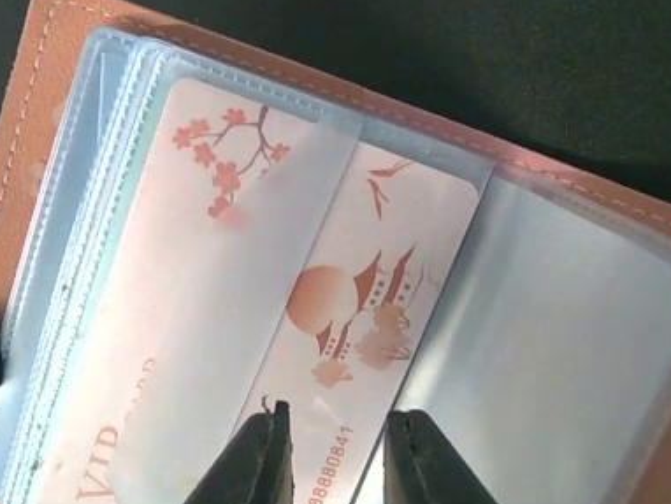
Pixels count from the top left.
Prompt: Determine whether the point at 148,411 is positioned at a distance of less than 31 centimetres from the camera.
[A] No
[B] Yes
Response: [B]

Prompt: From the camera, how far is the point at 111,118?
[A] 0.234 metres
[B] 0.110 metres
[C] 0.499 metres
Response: [B]

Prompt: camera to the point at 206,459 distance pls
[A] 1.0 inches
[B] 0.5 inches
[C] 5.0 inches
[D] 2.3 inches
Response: [C]

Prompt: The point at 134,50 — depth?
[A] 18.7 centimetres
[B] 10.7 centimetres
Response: [B]

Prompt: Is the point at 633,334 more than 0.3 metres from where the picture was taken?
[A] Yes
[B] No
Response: [B]

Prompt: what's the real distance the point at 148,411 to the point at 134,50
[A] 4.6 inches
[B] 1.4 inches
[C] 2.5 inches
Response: [C]

